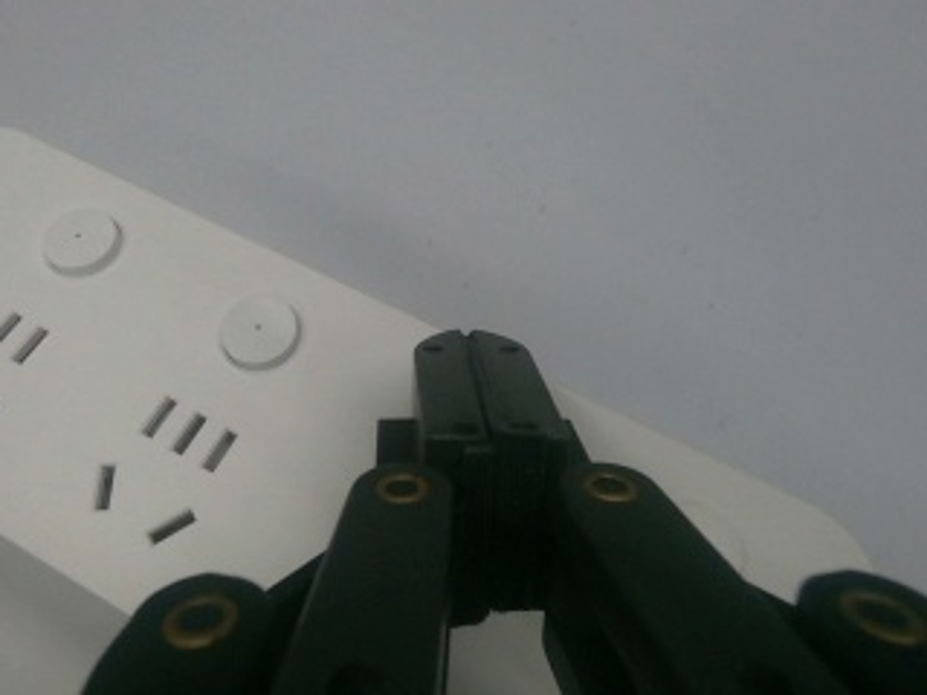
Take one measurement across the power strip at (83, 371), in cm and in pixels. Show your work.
Physical size ≈ 6.7 cm
Endpoints: (6, 535), (162, 205)
Size in pixels = √((162 − 6)² + (535 − 205)²) = 365 px
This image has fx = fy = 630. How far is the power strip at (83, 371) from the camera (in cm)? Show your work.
Depth = focal length × physical size ÷ size in pixels = 630 × 6.7 ÷ 365 = 11.6 cm
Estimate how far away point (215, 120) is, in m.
0.18
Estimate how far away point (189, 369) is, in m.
0.11
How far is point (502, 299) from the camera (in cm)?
15.7
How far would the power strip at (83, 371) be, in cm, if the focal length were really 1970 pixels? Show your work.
Depth = focal length × physical size ÷ size in pixels = 1970 × 6.7 ÷ 365 = 36.2 cm
